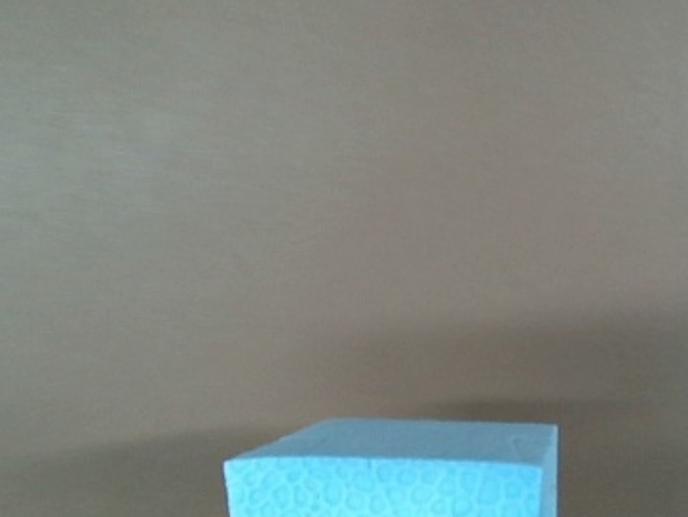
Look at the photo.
The distance between the lens and the surface at (18,339) is 26.2 cm.
From the lens, the surface at (614,143) is about 25.2 cm away.
Checking the surface at (272,398) against the surface at (439,432), the farther from the camera turns out to be the surface at (272,398).
The distance from the camera to the surface at (10,457) comes out to 26.3 cm.
The estimated depth of the surface at (289,341) from the camera is 25.8 cm.
From the lens, the surface at (660,316) is about 25.3 cm away.
